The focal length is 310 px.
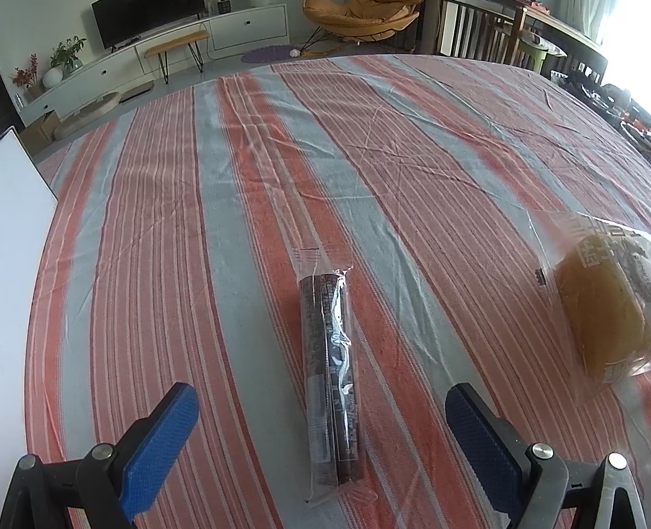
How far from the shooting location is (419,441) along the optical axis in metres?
0.104

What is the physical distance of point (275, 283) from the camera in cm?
14.8

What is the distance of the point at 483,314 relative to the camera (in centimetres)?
13.7

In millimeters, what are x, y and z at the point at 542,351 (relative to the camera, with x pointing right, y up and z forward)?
(111, -40, 124)

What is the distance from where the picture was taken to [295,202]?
0.594 feet

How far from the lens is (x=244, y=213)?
177 millimetres

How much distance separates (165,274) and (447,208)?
0.557 feet

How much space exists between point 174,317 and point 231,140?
157 millimetres

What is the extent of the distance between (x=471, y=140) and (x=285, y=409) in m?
0.251

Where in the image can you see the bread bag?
(618, 305)

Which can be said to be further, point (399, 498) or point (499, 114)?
point (499, 114)

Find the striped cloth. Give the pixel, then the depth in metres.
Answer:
(266, 179), 0.195 metres

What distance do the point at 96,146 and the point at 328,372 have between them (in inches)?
13.84

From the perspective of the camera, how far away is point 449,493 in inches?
3.54

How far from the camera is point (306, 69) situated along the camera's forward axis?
33.3 centimetres

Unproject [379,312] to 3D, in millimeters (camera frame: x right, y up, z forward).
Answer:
(25, -22, 139)

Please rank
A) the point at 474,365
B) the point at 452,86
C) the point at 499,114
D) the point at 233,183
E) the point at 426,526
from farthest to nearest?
the point at 452,86, the point at 499,114, the point at 233,183, the point at 474,365, the point at 426,526

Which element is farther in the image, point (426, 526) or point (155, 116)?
point (155, 116)

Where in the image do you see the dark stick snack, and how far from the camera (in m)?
(330, 385), 0.103 m

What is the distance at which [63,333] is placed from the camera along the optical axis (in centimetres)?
13.1
